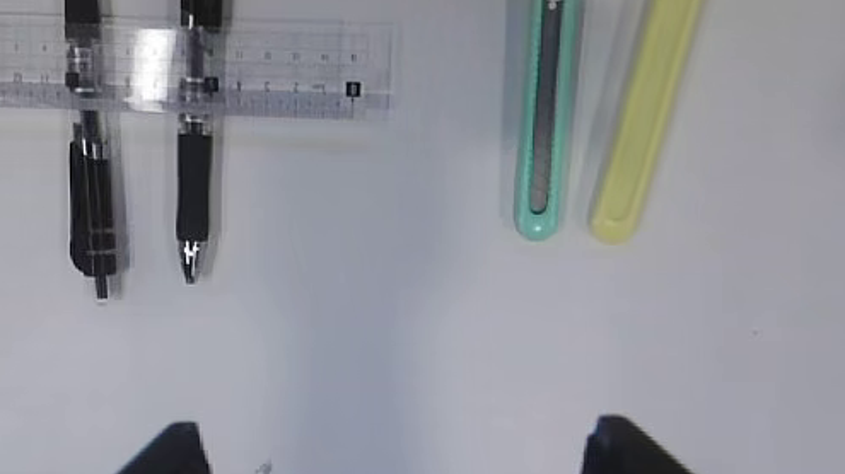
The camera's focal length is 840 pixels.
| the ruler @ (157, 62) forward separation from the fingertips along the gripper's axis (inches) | 8.1 |
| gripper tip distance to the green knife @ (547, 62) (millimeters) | 196 |
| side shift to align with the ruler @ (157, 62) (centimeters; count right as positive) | -7.8 |
